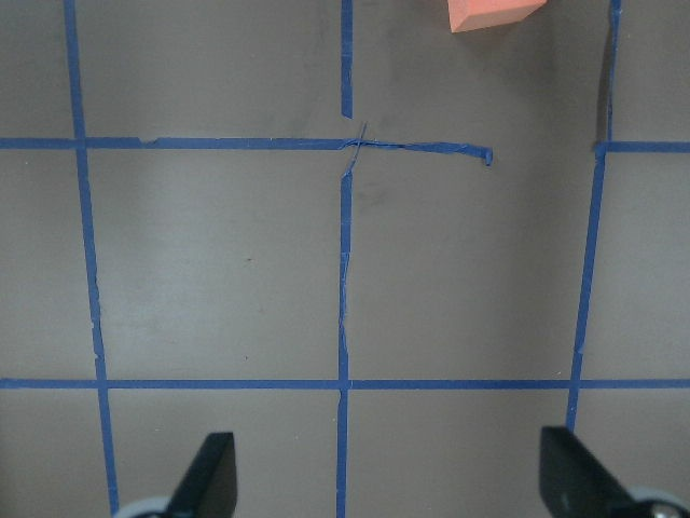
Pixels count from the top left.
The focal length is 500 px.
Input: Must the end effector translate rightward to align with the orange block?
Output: Yes
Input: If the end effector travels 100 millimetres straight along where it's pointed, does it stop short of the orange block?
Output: Yes
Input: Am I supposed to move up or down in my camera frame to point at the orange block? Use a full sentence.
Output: Going by the hand-eye camera, the hand must shift toward the orange block up.
